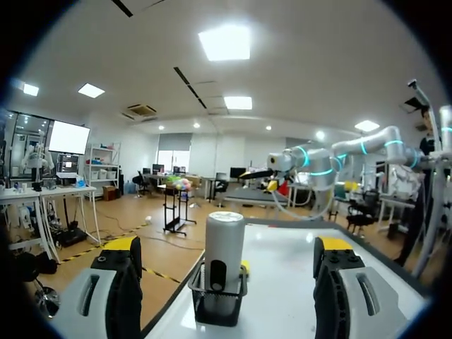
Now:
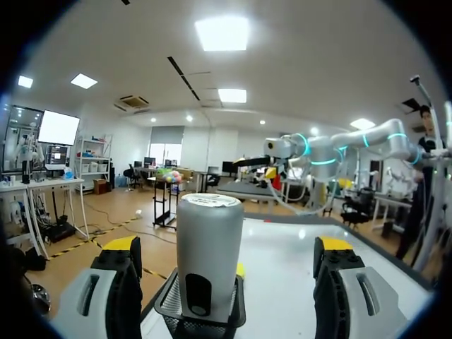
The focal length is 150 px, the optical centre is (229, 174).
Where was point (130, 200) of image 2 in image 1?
[139, 206]
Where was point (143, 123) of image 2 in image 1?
[151, 130]
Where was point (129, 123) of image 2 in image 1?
[137, 131]
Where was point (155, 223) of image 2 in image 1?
[165, 229]
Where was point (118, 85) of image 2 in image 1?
[125, 94]
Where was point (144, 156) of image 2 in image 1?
[152, 163]
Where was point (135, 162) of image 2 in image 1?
[144, 169]
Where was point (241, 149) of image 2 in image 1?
[249, 155]
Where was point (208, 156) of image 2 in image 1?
[216, 162]
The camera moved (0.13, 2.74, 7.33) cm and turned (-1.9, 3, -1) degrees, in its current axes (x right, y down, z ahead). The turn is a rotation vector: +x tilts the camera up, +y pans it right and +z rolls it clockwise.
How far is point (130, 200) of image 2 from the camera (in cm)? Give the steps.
Match in image 1: (139, 206)
Lens distortion: too large to triangulate
Depth ≈ 305.8 cm
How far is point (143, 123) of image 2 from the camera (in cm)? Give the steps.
Match in image 1: (151, 130)
Lens distortion: too large to triangulate
Depth ≈ 463.9 cm
